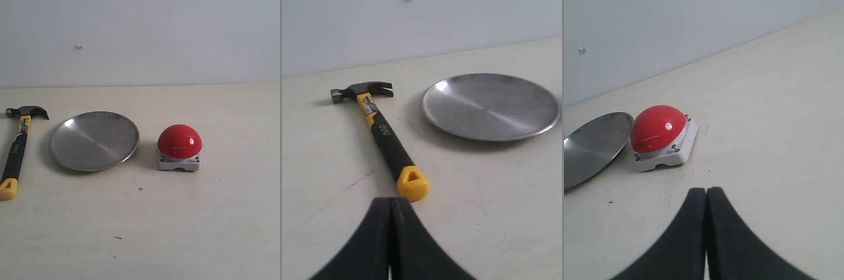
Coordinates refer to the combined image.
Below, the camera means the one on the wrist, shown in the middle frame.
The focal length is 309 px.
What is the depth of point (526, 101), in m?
0.486
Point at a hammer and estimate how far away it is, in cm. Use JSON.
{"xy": [381, 135], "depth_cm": 41.9}
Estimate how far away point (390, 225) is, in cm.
9.6
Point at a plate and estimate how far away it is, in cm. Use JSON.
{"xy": [490, 106], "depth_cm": 49.6}
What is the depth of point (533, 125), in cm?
42.8
